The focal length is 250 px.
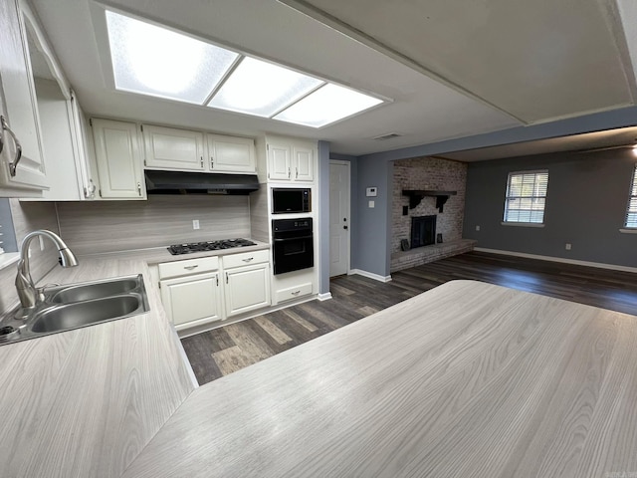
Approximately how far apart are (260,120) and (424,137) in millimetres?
2108

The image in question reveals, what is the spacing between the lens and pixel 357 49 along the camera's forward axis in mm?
1270

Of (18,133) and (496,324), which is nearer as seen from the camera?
(18,133)

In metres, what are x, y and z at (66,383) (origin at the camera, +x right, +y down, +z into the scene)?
(-0.76, 0.44, 0.76)

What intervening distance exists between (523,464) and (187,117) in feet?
9.34

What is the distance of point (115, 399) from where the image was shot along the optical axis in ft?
2.25

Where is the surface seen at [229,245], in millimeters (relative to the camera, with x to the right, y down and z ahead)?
(-1074, 78, 3025)

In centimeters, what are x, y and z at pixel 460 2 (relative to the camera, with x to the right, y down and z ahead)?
(29, -48, 51)

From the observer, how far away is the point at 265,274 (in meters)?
3.11

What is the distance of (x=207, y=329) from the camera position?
9.36ft

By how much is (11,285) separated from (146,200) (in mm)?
1577

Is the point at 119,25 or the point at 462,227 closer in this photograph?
the point at 119,25

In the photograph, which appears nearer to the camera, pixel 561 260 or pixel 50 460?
pixel 50 460

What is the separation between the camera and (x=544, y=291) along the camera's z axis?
3.89 metres

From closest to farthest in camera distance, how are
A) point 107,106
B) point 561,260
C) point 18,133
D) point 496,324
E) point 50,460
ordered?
point 50,460 → point 18,133 → point 496,324 → point 107,106 → point 561,260

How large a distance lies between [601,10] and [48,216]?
332 centimetres

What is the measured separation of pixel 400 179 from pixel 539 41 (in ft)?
15.9

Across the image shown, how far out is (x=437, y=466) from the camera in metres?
0.49

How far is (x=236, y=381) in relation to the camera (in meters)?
0.72

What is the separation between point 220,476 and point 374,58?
5.66 feet

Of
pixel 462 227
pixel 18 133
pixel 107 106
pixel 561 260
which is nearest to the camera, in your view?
pixel 18 133

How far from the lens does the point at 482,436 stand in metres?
0.55

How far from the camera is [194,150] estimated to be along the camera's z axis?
2715 millimetres
